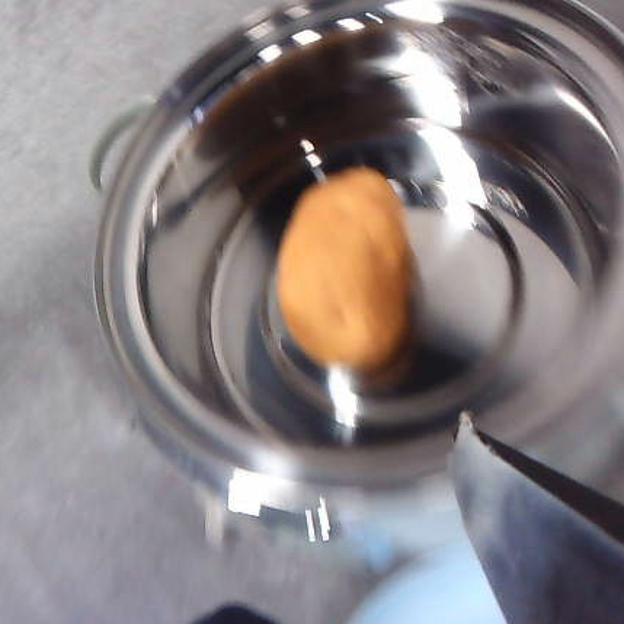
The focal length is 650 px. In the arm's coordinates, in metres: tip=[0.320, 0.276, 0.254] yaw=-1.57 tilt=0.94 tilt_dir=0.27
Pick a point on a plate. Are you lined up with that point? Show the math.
Plate: pixel (431, 620)
Going straight down, the gripper lands at: (379, 586)
Offset right in the picture ≈ 0.023 m
Offset up in the picture ≈ -0.016 m
Picture right, in the arm's axes = (cos(yaw), sin(yaw)) = (cos(-1.57), sin(-1.57)) = (0.001, -1.000)
Picture up, in the arm's axes = (-sin(yaw), cos(yaw)) = (1.000, 0.001)
Move = offset right × picture right + offset up × picture up = 0.023 × (0.001, -1.000) + (-0.016) × (1.000, 0.001) = (-0.016, -0.023) m
Target = tip + move = (0.320, 0.276) + (-0.016, -0.023) = (0.304, 0.253) m
Distance to move = √((-0.016)² + (-0.023)²) = 0.028 m
Lined up (within 0.02 m)? 0.028 ≥ 0.02, so no
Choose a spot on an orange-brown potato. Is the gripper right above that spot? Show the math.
Orange-brown potato: pixel (344, 271)
Going straight down, the gripper lands at: (379, 586)
Offset right in the picture ≈ 0.013 m, ignoring height (the point only appears left of the landing spot because of the viewpoint)
Offset up in the picture ≈ 0.113 m
Picture right, in the arm's axes = (cos(yaw), sin(yaw)) = (cos(-1.57), sin(-1.57)) = (0.001, -1.000)
Picture up, in the arm's axes = (-sin(yaw), cos(yaw)) = (1.000, 0.001)
Move = offset right × picture right + offset up × picture up = 0.013 × (0.001, -1.000) + 0.113 × (1.000, 0.001) = (0.113, -0.013) m
Target = tip + move = (0.320, 0.276) + (0.113, -0.013) = (0.433, 0.263) m
Distance to move = √(0.113² + (-0.013)²) = 0.114 m
Lined up (within 0.02 m)? 0.114 ≥ 0.02, so no
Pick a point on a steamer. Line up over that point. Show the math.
Steamer: pixel (140, 329)
Going straight down, the gripper lands at: (379, 586)
Offset right in the picture ≈ -0.078 m
Offset up in the picture ≈ 0.094 m
Picture right, in the arm's axes = (cos(yaw), sin(yaw)) = (cos(-1.57), sin(-1.57)) = (0.001, -1.000)
Picture up, in the arm's axes = (-sin(yaw), cos(yaw)) = (1.000, 0.001)
Move = offset right × picture right + offset up × picture up = -0.078 × (0.001, -1.000) + 0.094 × (1.000, 0.001) = (0.094, 0.078) m
Target = tip + move = (0.320, 0.276) + (0.094, 0.078) = (0.414, 0.354) m
Distance to move = √(0.094² + 0.078²) = 0.122 m
Lined up already (within 0.02 m)? 0.122 ≥ 0.02, so no
